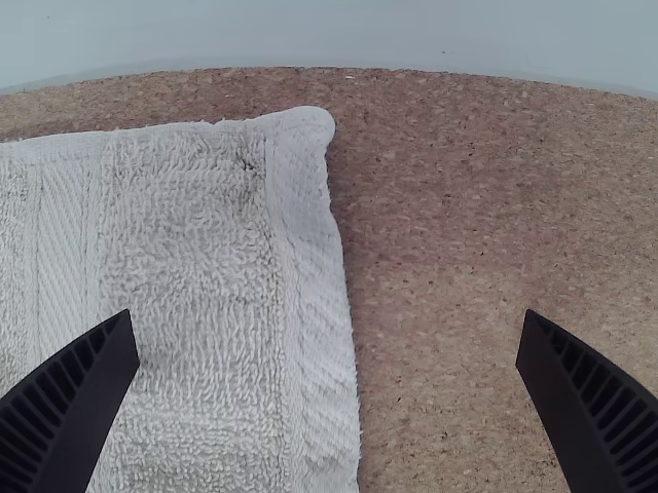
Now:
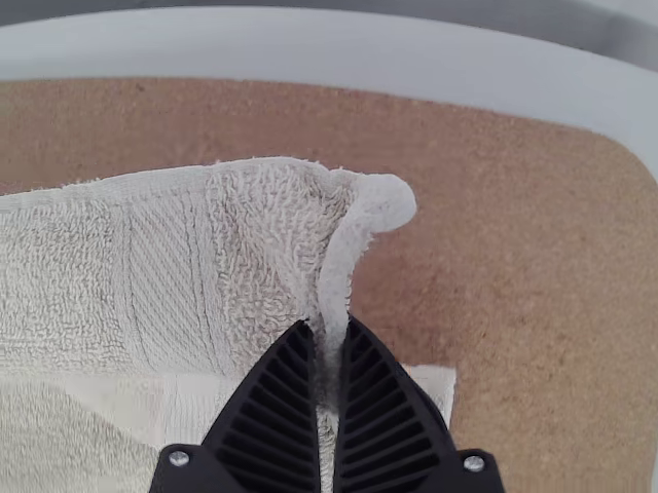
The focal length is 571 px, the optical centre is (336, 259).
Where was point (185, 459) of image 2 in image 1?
out of view
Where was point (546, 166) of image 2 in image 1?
[586, 179]
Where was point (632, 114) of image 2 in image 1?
out of view
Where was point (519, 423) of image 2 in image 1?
out of view
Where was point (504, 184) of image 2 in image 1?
[519, 224]
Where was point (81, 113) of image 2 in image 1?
out of view
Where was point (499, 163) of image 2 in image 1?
[507, 185]
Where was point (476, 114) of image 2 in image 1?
[459, 93]
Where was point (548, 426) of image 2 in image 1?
out of view
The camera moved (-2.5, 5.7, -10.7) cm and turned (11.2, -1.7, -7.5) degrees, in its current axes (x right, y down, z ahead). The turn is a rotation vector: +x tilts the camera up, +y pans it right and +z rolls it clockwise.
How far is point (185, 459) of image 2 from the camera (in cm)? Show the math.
In image 1: out of view, so can't triangulate
Depth by eye: about 9.2 cm
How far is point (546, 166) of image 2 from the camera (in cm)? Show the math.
In image 1: (586, 179)
Lens distortion: too large to triangulate
Depth by eye: about 24.0 cm
